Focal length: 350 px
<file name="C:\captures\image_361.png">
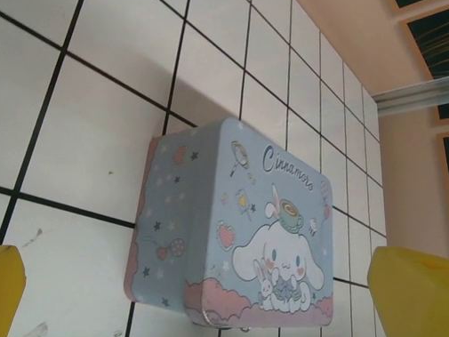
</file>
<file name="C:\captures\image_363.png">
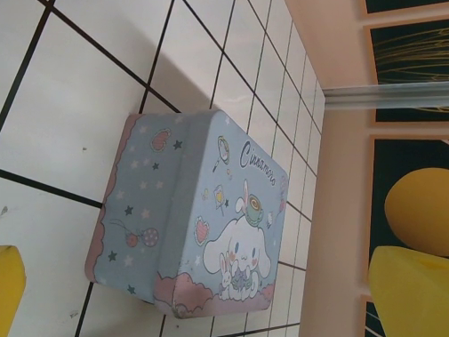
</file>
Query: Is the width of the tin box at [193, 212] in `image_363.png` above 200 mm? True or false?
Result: false
